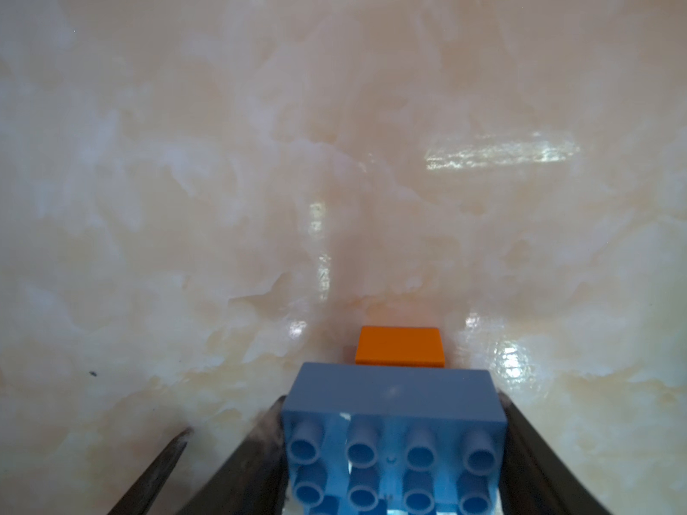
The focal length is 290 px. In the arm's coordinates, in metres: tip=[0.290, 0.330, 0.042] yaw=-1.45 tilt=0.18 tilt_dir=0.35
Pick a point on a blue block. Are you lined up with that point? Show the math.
Blue block: pixel (393, 435)
Spot straight below the gripper: (386, 418)
Gap right in the picture: about 0.003 m
Gap up in the picture: about 0.014 m (as if seen from straight overhead; perspective puts the point's pixel below the landing spot)
Picture right, in the arm's axes = (cos(yaw), sin(yaw)) = (cos(-1.45), sin(-1.45)) = (0.121, -0.993)
Picture up, in the arm's axes = (-sin(yaw), cos(yaw)) = (0.993, 0.121)
Move = gap right * picture right + gap up * picture up = 0.003 * (0.121, -0.993) + 0.014 * (0.993, 0.121) = (0.014, -0.001) m
New position = tip + move = (0.290, 0.330) + (0.014, -0.001) = (0.304, 0.329) m
Distance to move = sqrt(0.014^2 + (-0.001)^2) = 0.014 m
Lined up (within 0.02 m)? 0.014 < 0.02, so yes
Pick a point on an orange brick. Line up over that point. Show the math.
Orange brick: pixel (385, 340)
Spot straight below the gripper: (386, 418)
Gap right in the picture: about -0.001 m
Gap up in the picture: about 0.014 m
Picture right, in the arm's axes = (cos(yaw), sin(yaw)) = (cos(-1.45), sin(-1.45)) = (0.121, -0.993)
Picture up, in the arm's axes = (-sin(yaw), cos(yaw)) = (0.993, 0.121)
Move = gap right * picture right + gap up * picture up = -0.001 * (0.121, -0.993) + 0.014 * (0.993, 0.121) = (0.014, 0.003) m
New position = tip + move = (0.290, 0.330) + (0.014, 0.003) = (0.304, 0.333) m
Distance to move = sqrt(0.014^2 + 0.003^2) = 0.014 m
Lined up to begin with (within 0.02 m)? 0.014 < 0.02, so yes
